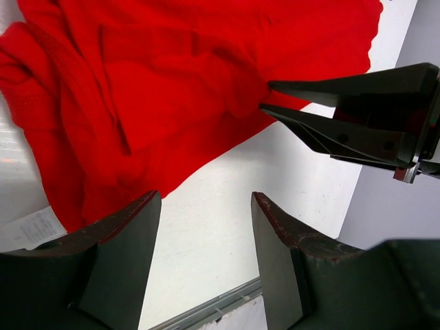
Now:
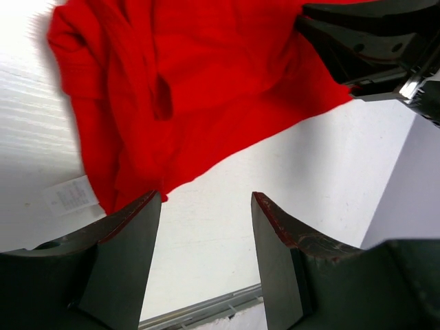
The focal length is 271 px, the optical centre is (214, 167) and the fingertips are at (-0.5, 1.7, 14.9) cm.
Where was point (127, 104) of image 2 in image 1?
[84, 134]
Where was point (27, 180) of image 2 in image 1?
out of view
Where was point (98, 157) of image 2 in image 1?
[61, 186]
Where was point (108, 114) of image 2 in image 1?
[67, 143]
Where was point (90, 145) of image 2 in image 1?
[51, 175]
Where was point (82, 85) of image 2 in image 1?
[35, 117]
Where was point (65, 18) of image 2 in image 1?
[5, 50]
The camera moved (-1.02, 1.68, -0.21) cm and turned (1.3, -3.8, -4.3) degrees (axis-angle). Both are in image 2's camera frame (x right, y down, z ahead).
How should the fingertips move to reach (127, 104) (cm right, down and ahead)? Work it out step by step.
In image 1: (84, 134)
Lens distortion: small
With the camera's turn undone = (84, 134) rotated by (-1.3, 3.8, 4.3) degrees = (108, 132)
Disparity in y = 132 - 104 = 28 px
Pixels from centre = 132 - 167 = -35 px
Depth = (focal length × move down - pixels from centre × move ahead) / disparity = (271 × 1.68 - (-35) × (-0.21)) / 28 = (455.28 - 7.35) / 28 = 447.93 / 28 = 16.0 cm
Right of the camera = (x - centre x) × depth / focal length = (127 - 214) × 16.0 / 271 = -5.1 cm
Down from the camera = (y - centre y) × depth / focal length = (104 - 167) × 16.0 / 271 = -3.7 cm
Offset = (right, down, depth) - fingertips = (-5.1, -3.7, 16.0) - (-0.5, 1.7, 14.9) = (-4.6, -5.4, 1.1) cm
Between the fingers? no
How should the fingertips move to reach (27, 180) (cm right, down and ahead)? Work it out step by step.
In image 1: out of view, so can't triangulate
Estimated depth ≈ 17.5 cm
Right of the camera ≈ -12.3 cm
Down from the camera ≈ 0.8 cm
Offset = (right, down, depth) - fingertips = (-12.3, 0.8, 17.5) - (-0.5, 1.7, 14.9) = (-11.8, -0.9, 2.6) cm
Between the fingers? no
